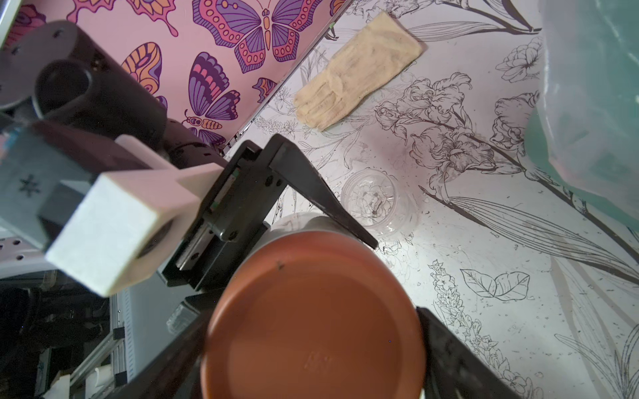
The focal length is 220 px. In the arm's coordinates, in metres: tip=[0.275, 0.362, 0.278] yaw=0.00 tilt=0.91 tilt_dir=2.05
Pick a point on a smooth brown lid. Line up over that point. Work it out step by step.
Smooth brown lid: pixel (316, 330)
Where the gripper would land: (315, 323)
Error right in the picture ≈ 0.010 m
Error up in the picture ≈ 0.002 m
Picture right, in the arm's axes = (cos(yaw), sin(yaw)) = (cos(0.00), sin(0.00)) = (1.000, 0.000)
Picture up, in the arm's axes = (-sin(yaw), cos(yaw)) = (0.000, 1.000)
Move = error right × picture right + error up × picture up = 0.010 × (1.000, 0.000) + 0.002 × (0.000, 1.000) = (0.010, 0.002) m
Goal = tip + move = (0.275, 0.362) + (0.010, 0.002) = (0.285, 0.364) m
Distance to move = √(0.010² + 0.002²) = 0.010 m
Already lined up (within 0.02 m)? 0.010 < 0.02, so yes
